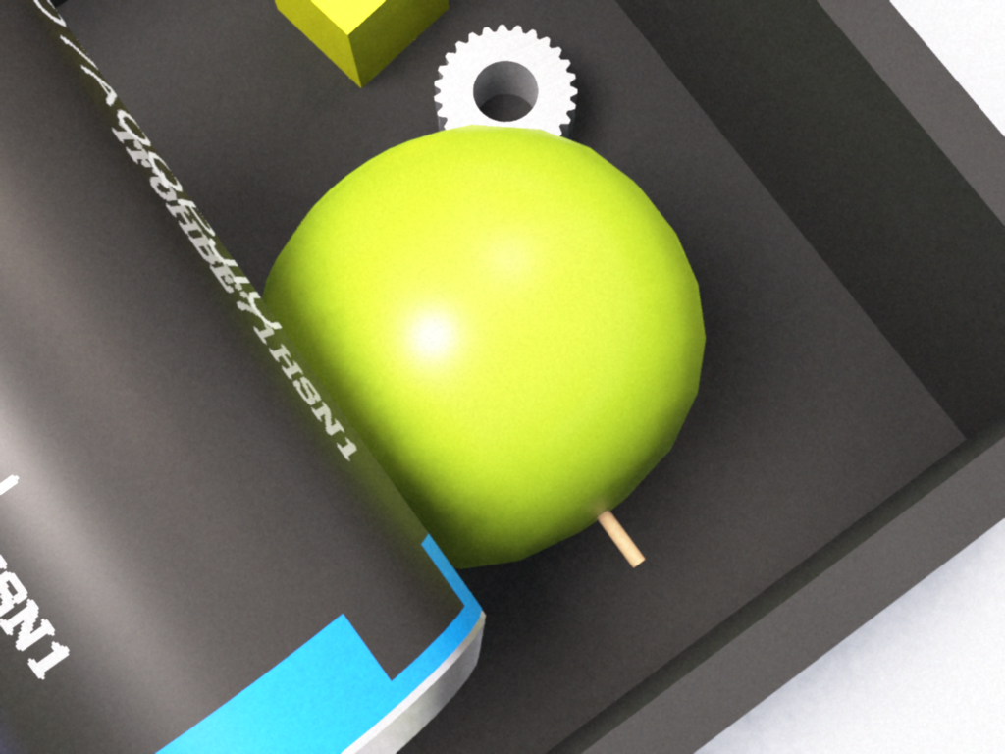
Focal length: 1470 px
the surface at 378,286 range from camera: 218 millimeters
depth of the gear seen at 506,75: 293 millimeters
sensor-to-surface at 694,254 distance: 294 millimeters
